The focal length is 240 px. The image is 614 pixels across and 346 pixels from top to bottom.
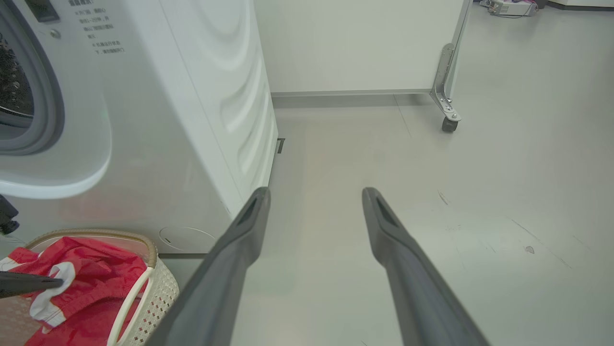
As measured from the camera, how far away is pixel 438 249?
504 millimetres

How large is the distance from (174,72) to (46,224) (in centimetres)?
43.7

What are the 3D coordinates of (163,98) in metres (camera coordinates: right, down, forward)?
(-0.147, -0.078, 0.239)

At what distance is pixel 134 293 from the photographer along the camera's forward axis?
31.0 cm

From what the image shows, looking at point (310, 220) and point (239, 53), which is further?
point (310, 220)

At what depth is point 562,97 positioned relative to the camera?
3.020 feet

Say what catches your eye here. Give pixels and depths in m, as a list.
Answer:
- caster [448,125]: 0.780 m
- basket [158,288]: 0.364 m

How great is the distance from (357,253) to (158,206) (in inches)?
15.30

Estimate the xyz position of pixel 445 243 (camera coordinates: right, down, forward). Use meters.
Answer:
(0.303, 0.151, 0.513)

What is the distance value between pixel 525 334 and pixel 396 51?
0.776 metres

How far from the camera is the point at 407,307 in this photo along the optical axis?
0.062m

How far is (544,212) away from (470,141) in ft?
0.953

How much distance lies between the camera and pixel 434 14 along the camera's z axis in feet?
2.198

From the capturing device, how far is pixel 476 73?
1.115 m

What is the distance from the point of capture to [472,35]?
59.80 inches

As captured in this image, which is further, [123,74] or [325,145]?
[325,145]

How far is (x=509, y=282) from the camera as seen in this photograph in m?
0.445

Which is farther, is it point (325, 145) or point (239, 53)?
point (325, 145)
